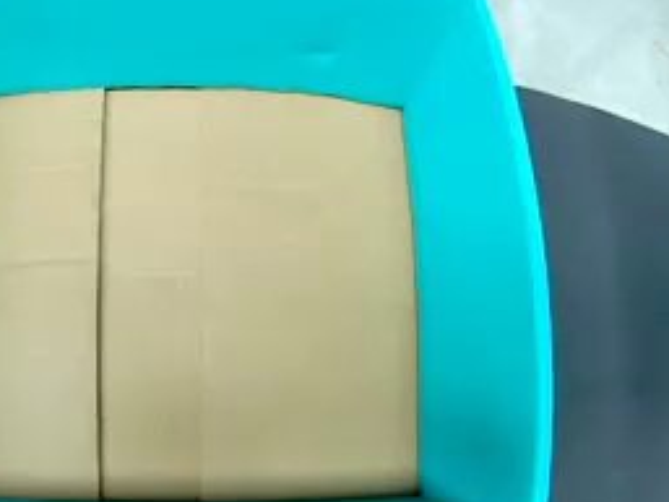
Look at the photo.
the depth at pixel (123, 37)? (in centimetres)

30.6 cm

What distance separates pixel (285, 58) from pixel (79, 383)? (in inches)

9.8 in

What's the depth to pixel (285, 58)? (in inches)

13.8 in

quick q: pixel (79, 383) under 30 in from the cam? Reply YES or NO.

YES

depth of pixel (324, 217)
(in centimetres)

37.2 cm

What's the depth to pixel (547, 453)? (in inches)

9.1 in

